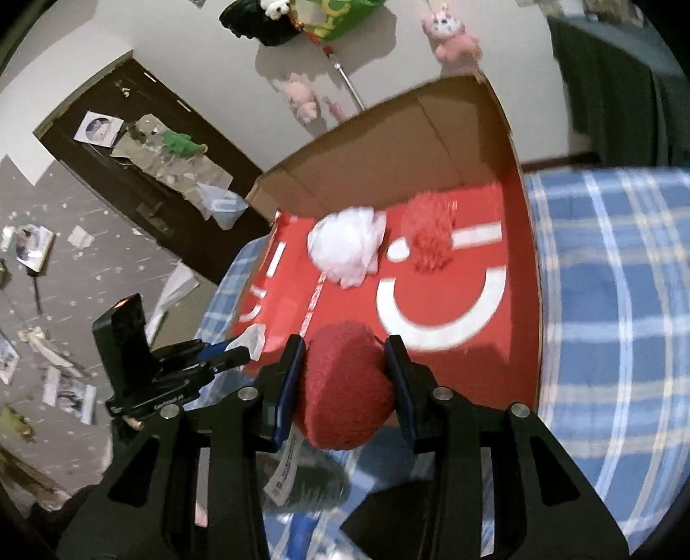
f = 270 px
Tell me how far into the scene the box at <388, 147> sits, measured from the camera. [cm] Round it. 27 centimetres
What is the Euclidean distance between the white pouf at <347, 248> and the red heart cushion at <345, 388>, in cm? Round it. 21 centimetres
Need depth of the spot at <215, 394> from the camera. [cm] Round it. 39 centimetres
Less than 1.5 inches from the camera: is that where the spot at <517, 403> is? no
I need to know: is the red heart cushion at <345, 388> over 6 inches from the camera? no
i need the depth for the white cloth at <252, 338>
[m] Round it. 0.25 metres
